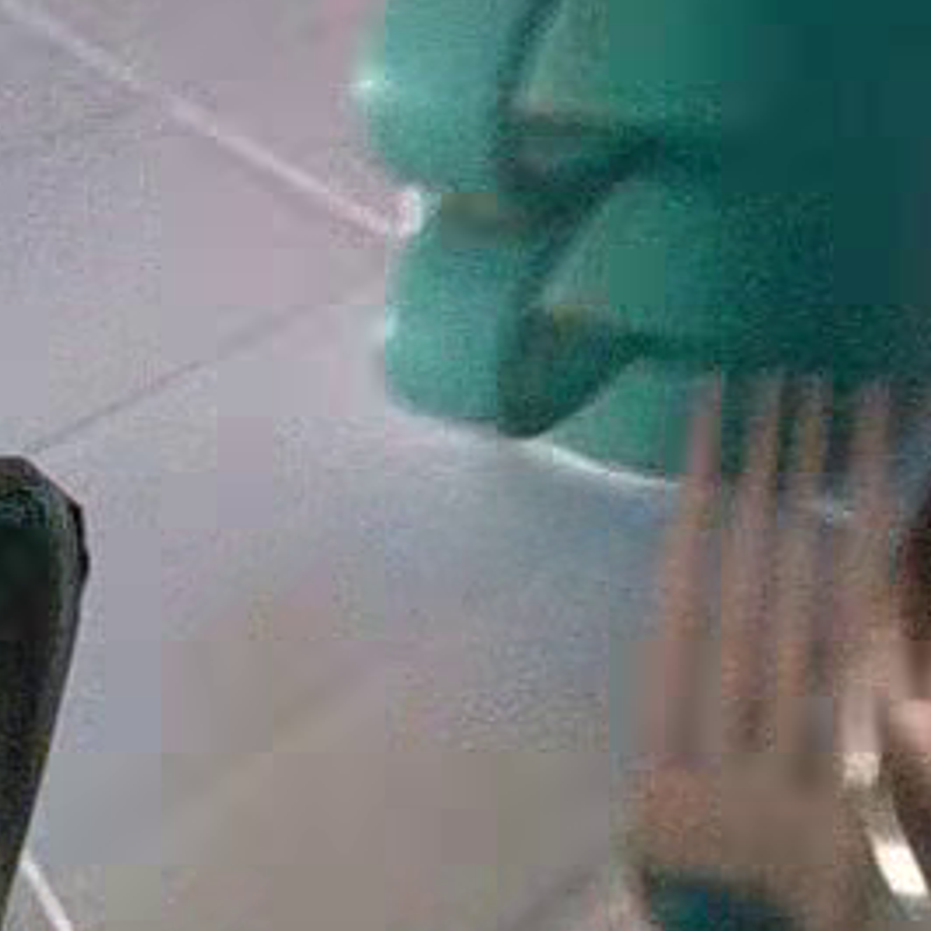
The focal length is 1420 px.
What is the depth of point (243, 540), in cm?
18.3
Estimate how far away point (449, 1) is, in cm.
12.6
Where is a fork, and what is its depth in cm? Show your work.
Pixel: (754, 873)
Opposite edges: (631, 841), (869, 850)
Size in the image = √((869 - 631)² + (850 - 841)²) = 238 px
Real size ≈ 2.2 cm
Depth = focal length × real size / size in the image = 1420 × 2.2 / 238 = 13.1 cm
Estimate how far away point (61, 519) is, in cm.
9.6
